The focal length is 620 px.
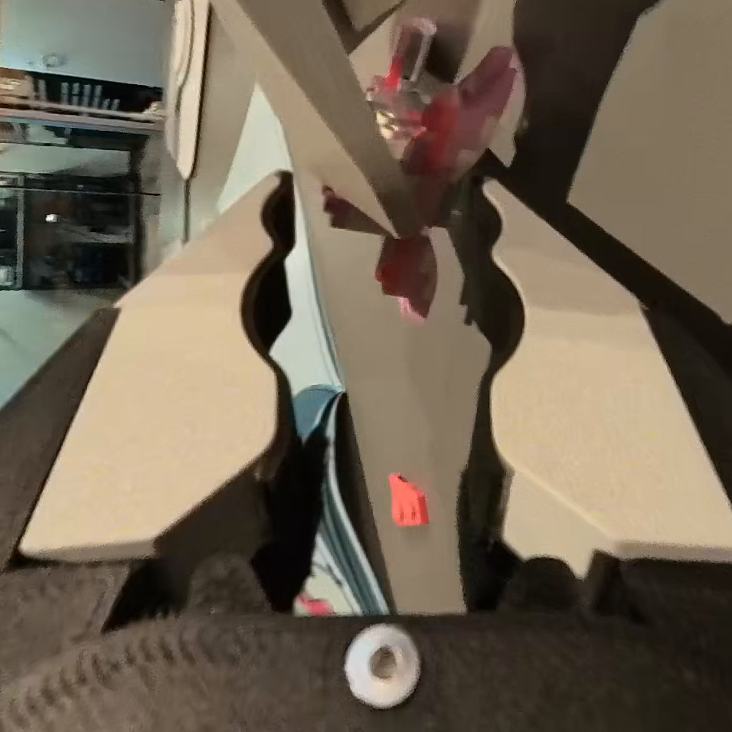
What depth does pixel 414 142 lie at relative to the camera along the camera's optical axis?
12.3cm

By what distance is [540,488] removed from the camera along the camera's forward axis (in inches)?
2.81

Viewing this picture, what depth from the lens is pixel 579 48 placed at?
12.5 centimetres

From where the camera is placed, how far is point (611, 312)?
92mm

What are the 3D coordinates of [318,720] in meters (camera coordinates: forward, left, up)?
(0.054, 0.003, -0.026)

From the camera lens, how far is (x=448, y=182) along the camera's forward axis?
0.411 ft

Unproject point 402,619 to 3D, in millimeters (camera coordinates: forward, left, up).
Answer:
(59, -3, -21)

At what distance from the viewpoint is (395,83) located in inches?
6.23

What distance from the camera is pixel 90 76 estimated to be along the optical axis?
14.340 ft

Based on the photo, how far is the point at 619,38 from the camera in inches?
4.54

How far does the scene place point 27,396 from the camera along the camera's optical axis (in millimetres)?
83

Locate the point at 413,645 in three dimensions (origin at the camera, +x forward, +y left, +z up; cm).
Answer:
(5.7, -0.4, -2.2)
